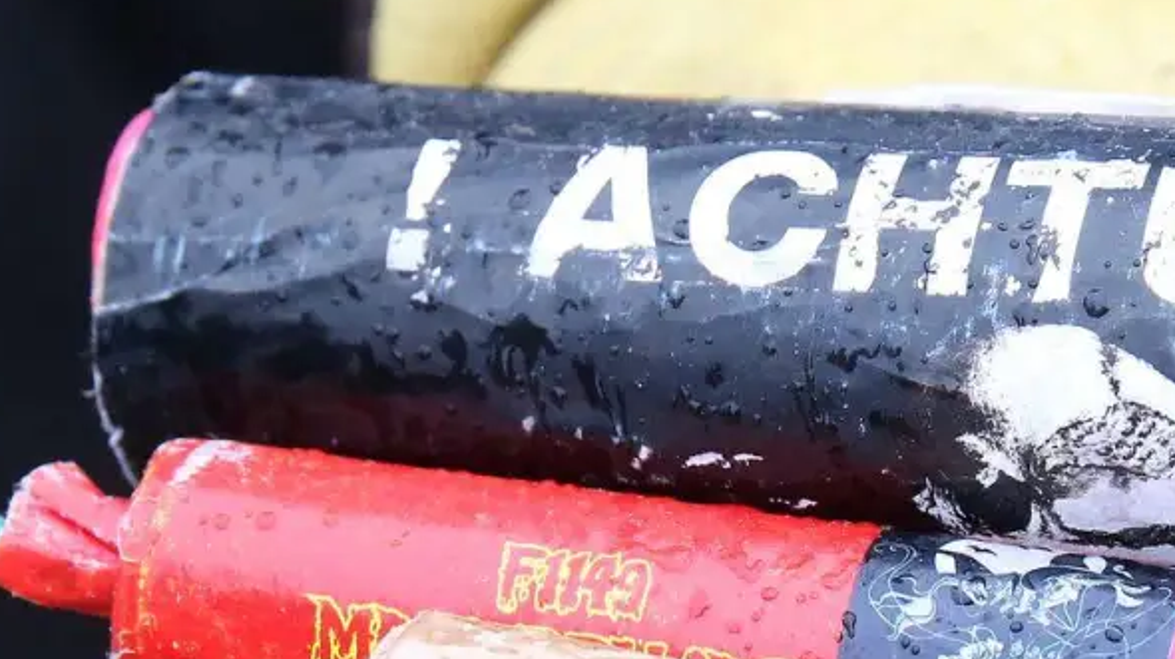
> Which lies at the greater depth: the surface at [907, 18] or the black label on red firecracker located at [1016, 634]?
the surface at [907, 18]
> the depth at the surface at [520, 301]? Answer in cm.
approx. 24.9 cm
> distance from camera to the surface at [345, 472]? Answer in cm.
approx. 25.4 cm
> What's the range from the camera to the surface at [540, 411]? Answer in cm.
approx. 25.2 cm
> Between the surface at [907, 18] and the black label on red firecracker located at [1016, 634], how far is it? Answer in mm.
approx. 76 mm
